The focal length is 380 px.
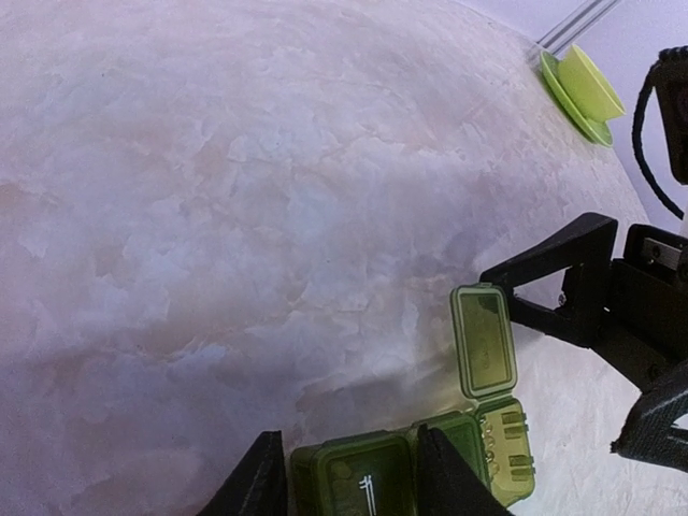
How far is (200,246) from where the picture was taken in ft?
0.375

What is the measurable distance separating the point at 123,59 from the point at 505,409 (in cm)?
20.1

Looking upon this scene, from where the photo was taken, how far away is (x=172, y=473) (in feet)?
0.277

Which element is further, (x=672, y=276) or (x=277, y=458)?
(x=672, y=276)

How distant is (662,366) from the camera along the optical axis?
11.2 cm

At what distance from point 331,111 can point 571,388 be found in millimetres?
196

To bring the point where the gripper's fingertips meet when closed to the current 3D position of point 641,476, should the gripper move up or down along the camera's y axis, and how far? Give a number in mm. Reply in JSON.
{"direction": "down", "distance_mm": 117}

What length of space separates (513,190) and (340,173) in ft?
0.422

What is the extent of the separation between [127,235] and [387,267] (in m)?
0.095

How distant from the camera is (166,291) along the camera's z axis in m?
0.104

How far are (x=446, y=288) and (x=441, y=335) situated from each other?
22 mm

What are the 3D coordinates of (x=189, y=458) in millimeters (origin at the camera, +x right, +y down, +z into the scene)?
(-43, 55, 88)

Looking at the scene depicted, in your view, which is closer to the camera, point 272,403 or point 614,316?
point 272,403

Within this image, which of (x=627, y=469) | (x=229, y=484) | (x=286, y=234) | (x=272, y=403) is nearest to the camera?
(x=229, y=484)

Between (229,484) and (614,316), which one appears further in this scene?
(614,316)

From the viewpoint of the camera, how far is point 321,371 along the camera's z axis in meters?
0.118

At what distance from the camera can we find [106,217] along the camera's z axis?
102 mm

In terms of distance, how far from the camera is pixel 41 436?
2.75 inches

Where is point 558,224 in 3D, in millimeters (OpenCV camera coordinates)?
(151, -24, 240)

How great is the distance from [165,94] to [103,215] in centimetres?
5.8

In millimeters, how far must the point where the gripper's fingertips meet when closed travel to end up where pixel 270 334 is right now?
42

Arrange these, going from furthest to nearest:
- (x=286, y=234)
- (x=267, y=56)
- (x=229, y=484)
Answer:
1. (x=267, y=56)
2. (x=286, y=234)
3. (x=229, y=484)

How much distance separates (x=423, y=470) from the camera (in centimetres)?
8.9

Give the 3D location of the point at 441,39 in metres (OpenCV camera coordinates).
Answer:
(0.079, -0.181, 0.271)

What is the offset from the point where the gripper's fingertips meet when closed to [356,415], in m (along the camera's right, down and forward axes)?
(0.002, 0.001, 0.023)

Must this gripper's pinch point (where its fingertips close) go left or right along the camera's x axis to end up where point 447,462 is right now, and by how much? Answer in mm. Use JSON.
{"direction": "right", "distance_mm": 21}

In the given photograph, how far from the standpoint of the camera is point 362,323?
132 millimetres
